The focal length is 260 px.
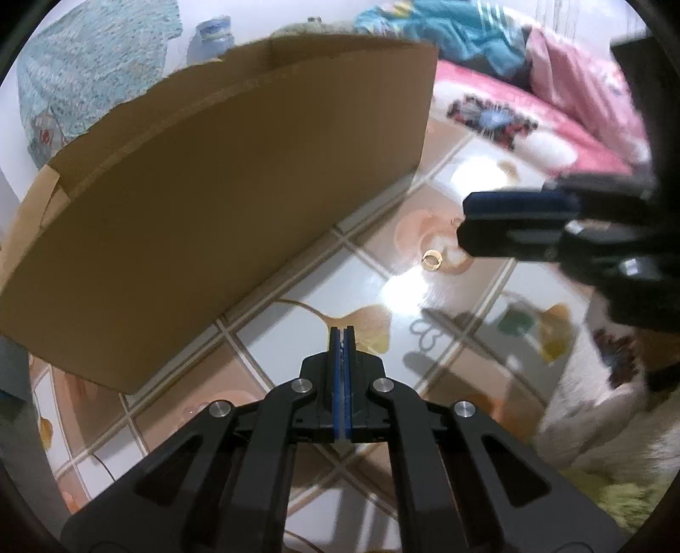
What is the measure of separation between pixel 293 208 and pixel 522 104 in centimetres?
45.6

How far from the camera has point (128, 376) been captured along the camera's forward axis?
0.346ft

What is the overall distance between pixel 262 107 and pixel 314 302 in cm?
10.7

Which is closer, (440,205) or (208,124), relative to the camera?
(208,124)

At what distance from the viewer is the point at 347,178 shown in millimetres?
154

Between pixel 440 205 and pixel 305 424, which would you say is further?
pixel 440 205

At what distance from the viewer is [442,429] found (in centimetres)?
6.3

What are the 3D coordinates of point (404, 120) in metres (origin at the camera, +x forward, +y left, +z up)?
(0.155, -0.043, 0.104)

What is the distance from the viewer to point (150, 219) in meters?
0.075

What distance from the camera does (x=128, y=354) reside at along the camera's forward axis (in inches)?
3.89

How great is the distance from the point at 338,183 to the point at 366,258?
5.1cm

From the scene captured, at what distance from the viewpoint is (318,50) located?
191 mm

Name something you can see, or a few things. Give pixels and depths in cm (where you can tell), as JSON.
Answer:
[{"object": "tiled mat", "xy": [298, 272], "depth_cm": 16.3}, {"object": "gold ring", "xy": [432, 260]}, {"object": "cardboard box", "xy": [221, 187], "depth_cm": 9.3}]

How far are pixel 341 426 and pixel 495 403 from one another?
0.100 metres

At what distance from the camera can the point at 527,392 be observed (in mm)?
113

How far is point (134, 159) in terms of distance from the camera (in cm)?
5.7

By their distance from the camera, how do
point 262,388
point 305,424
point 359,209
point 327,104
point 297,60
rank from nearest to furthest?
point 305,424, point 327,104, point 262,388, point 359,209, point 297,60

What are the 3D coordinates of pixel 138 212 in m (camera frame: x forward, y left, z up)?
(0.070, 0.071, 0.021)
